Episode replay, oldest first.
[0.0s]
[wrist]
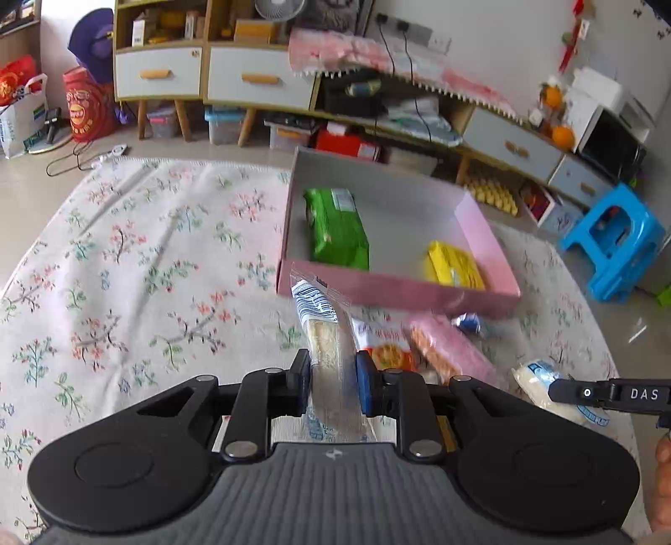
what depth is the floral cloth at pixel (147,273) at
247 mm

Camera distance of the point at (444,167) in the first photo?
1197 mm

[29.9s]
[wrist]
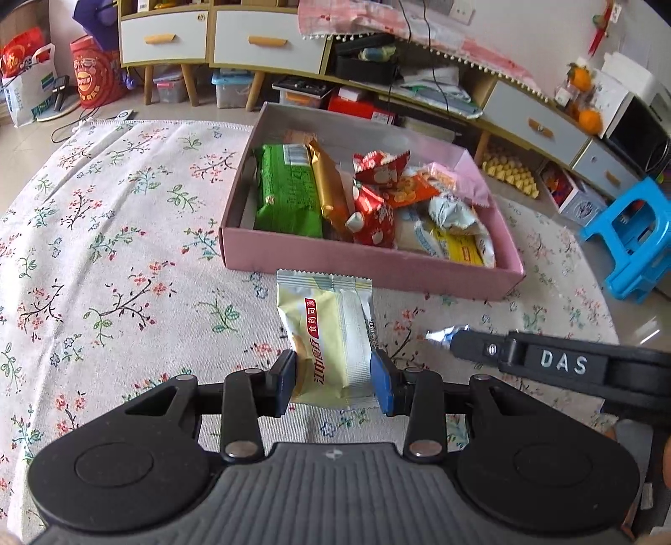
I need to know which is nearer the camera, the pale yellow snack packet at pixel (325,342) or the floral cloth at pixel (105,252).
the pale yellow snack packet

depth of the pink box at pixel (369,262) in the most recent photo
217 mm

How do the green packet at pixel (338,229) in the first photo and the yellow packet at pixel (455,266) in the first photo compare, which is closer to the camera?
the green packet

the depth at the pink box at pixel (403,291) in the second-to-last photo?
273 mm

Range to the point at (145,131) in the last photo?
297 mm

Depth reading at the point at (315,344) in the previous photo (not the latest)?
143 mm

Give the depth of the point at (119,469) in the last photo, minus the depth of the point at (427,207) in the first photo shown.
-376 mm

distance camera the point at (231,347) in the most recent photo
190 mm

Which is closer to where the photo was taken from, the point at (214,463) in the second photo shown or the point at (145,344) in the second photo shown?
the point at (214,463) in the second photo shown

